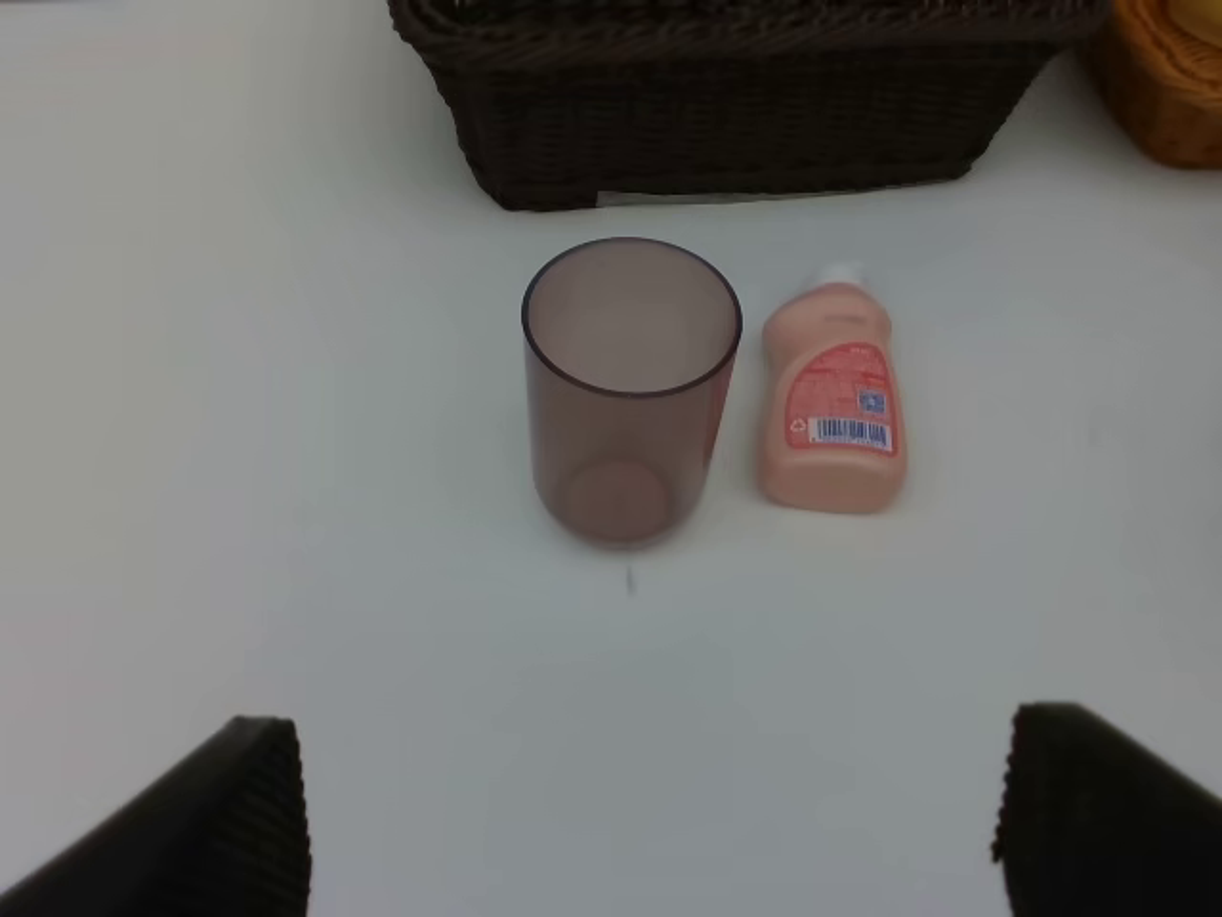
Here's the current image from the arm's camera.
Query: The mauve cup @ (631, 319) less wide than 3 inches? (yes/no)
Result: Yes.
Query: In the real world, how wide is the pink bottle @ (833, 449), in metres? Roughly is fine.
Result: 0.05 metres.
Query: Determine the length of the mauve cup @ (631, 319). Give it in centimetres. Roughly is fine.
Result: 11 centimetres.
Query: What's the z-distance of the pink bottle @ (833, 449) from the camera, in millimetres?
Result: 415 millimetres.
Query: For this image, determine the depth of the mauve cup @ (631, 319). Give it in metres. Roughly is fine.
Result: 0.38 metres.
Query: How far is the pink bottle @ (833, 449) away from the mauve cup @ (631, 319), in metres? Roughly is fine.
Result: 0.09 metres.
